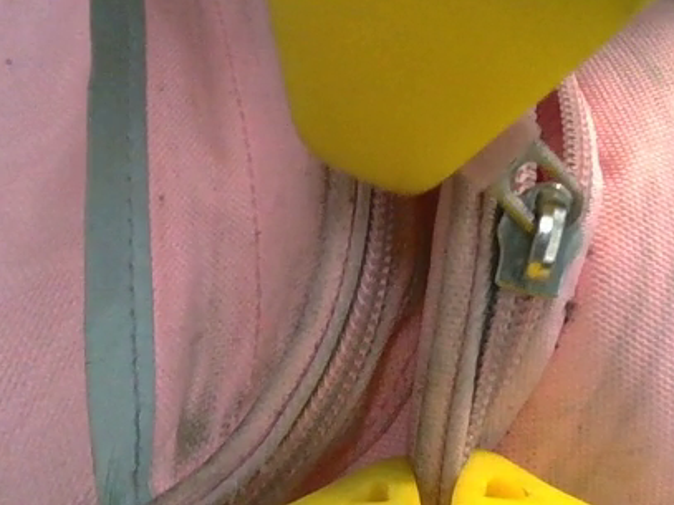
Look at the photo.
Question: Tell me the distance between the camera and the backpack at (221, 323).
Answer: The depth is 9.8cm.

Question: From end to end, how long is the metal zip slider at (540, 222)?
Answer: Around 1.9cm, longest side.

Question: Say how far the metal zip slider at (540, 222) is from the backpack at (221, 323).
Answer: Estimated: 5.0cm.

